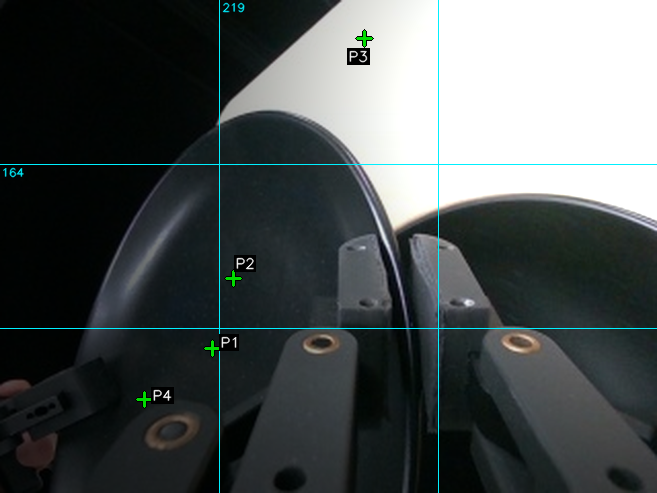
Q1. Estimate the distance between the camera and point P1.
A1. Point P1 lies at roughly 20.2 cm from the camera.

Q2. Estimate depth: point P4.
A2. The distance between the camera and point P4 comes out to 21.8 cm.

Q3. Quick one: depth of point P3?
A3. The camera sees point P3 at a depth of 41.3 cm.

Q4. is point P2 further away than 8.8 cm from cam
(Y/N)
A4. Y.

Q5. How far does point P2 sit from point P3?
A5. Measured point to point, point P3 and point P2 are 30.5 cm apart.

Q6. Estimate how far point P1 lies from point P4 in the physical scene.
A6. Measured point to point, point P4 and point P1 are 4.8 cm apart.

